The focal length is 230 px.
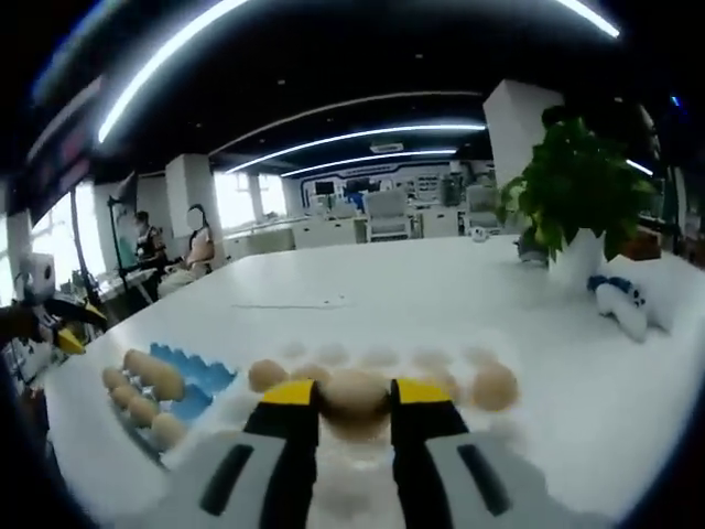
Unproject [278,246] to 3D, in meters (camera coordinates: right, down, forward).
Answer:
(-1.185, -0.399, 3.369)

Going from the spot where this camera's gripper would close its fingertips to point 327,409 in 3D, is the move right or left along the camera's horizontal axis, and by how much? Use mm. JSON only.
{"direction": "left", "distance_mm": 24}

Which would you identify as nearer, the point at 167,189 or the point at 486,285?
the point at 486,285

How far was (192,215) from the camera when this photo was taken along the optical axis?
1.904m

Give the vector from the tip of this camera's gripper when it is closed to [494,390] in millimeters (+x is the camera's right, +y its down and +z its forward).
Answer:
(93, 34, 7)

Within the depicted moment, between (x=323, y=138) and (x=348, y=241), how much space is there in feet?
10.299

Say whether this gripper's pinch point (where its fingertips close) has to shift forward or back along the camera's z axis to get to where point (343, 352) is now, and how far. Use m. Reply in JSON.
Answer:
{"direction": "forward", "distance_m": 0.119}

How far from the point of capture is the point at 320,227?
2664 millimetres

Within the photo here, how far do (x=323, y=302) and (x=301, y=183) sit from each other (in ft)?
19.509

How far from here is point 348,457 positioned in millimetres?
119

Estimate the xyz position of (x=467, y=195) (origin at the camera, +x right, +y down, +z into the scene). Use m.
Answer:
(1.223, -0.843, 2.224)

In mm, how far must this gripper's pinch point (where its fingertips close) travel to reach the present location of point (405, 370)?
86

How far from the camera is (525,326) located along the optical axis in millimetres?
261

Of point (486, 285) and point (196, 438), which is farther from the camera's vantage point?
point (486, 285)

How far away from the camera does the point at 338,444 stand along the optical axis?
13.0 cm

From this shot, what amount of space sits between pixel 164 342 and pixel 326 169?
6037mm

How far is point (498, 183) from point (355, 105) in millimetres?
2632

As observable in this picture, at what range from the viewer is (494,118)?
95.43 inches

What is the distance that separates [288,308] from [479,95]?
13.789 feet

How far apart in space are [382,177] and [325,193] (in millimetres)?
1569

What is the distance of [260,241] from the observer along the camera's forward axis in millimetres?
3155

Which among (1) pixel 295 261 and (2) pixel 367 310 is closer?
(2) pixel 367 310

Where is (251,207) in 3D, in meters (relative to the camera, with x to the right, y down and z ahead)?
(-2.713, -1.686, 5.419)

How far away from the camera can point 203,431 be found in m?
0.130

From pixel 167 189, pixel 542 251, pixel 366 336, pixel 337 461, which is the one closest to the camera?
pixel 337 461

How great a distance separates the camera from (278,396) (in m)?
0.085

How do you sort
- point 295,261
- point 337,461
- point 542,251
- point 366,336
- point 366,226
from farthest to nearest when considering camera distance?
1. point 366,226
2. point 295,261
3. point 542,251
4. point 366,336
5. point 337,461
